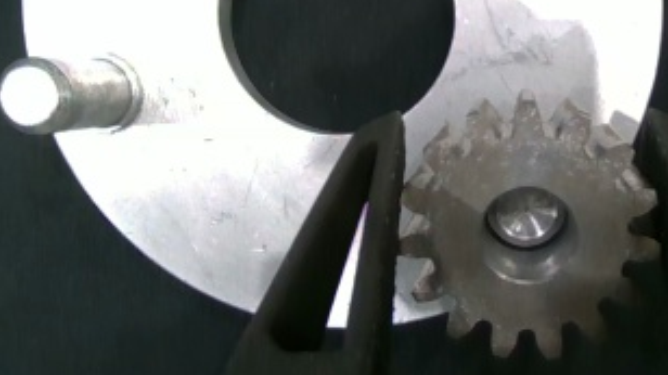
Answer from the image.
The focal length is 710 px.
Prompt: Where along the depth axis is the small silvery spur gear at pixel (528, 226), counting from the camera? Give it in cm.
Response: Its depth is about 10.7 centimeters.

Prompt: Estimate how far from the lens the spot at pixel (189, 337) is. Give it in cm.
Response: It's about 17.8 centimeters away.

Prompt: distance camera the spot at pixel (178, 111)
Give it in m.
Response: Approximately 0.161 meters.

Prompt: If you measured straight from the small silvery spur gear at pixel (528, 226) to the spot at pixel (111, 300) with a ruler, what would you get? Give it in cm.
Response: Somewhere around 11.3 centimeters.

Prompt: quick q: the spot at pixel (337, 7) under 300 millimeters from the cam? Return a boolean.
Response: true

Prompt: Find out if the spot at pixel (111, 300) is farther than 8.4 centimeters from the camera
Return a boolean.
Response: true

